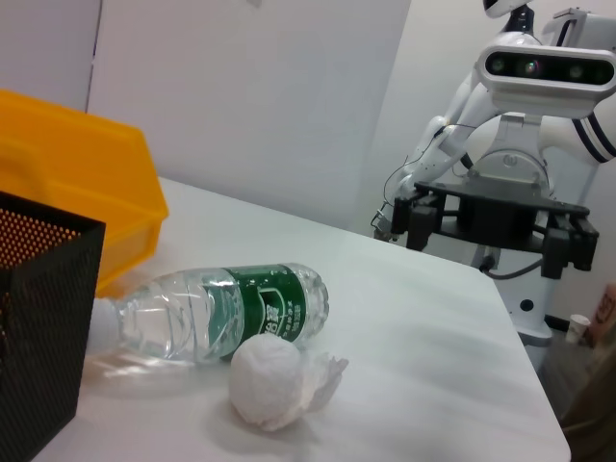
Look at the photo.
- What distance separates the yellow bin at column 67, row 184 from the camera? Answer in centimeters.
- Around 48.9 centimeters
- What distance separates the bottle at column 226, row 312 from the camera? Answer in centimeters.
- Around 37.7 centimeters
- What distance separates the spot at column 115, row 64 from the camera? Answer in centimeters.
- Around 82.4 centimeters
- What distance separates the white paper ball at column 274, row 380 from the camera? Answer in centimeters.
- Around 32.8 centimeters
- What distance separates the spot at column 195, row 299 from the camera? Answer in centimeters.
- Around 37.3 centimeters
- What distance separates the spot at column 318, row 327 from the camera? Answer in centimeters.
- Around 43.3 centimeters
